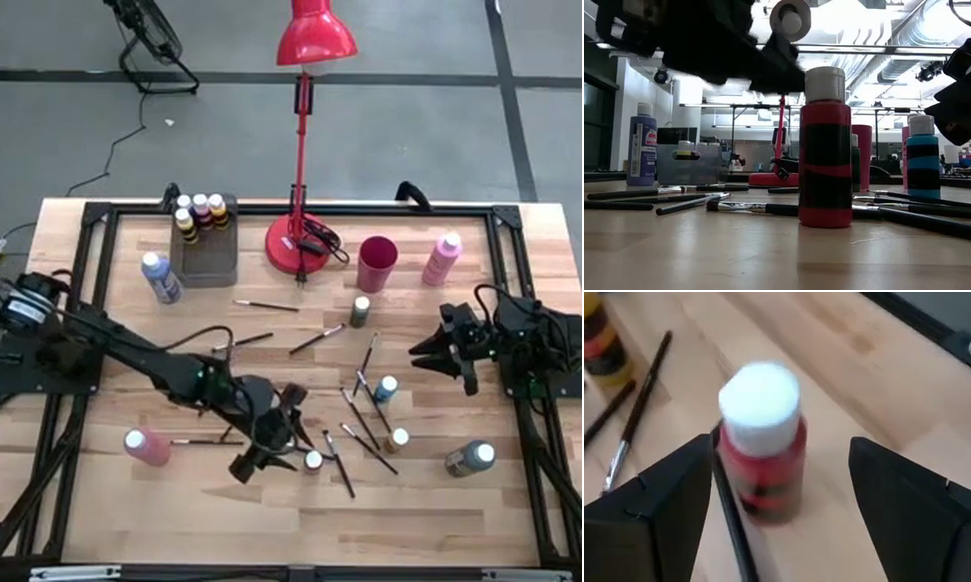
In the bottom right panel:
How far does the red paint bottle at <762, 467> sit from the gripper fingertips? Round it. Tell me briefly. 0.02 meters away.
